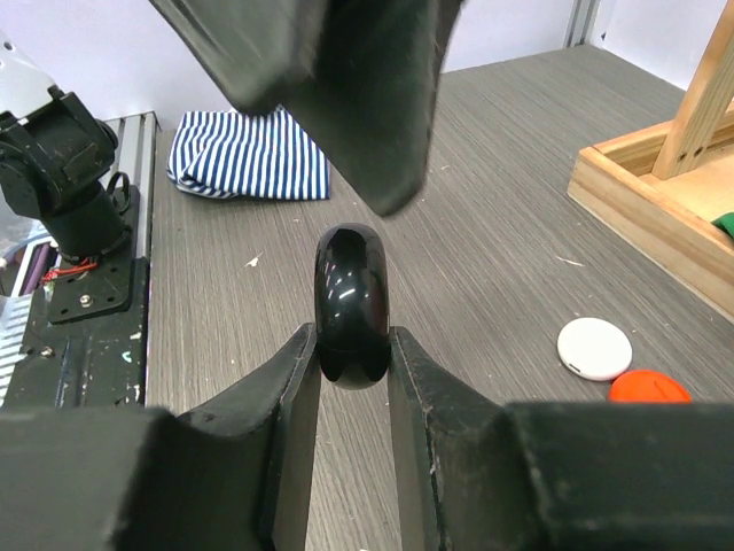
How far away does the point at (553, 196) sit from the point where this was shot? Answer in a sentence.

From where the picture was taken, the point at (553, 196) is about 46.6 cm away.

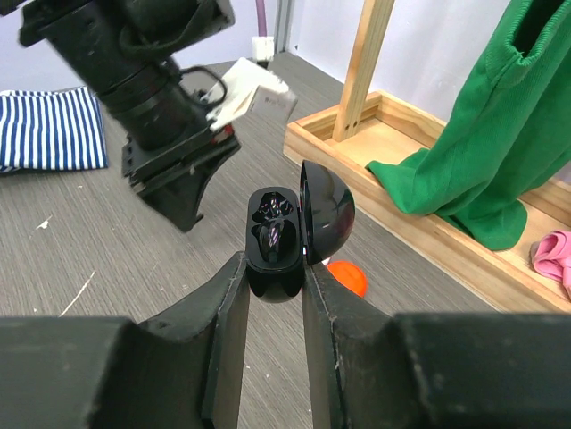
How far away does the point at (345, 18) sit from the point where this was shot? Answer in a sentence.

From where the picture was taken, the point at (345, 18) is about 72.3 cm away.

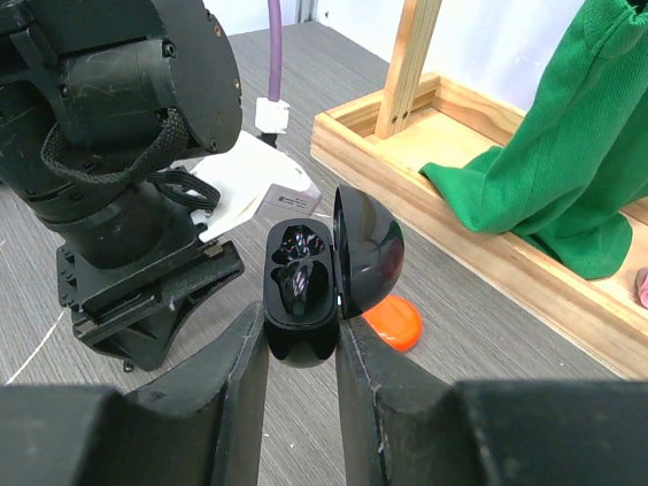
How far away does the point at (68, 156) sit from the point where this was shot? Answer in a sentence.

From where the picture was taken, the point at (68, 156) is about 18.0 cm away.

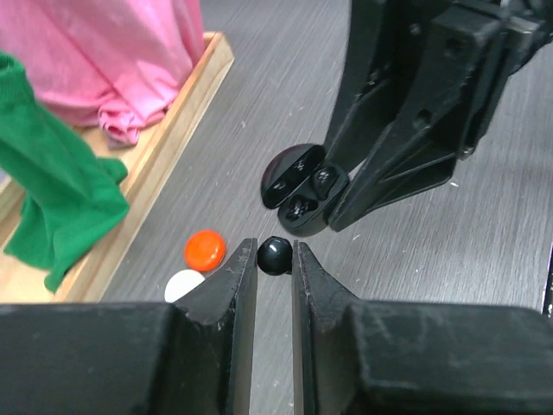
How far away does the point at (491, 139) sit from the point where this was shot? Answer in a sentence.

From where the picture was taken, the point at (491, 139) is about 38.9 cm away.

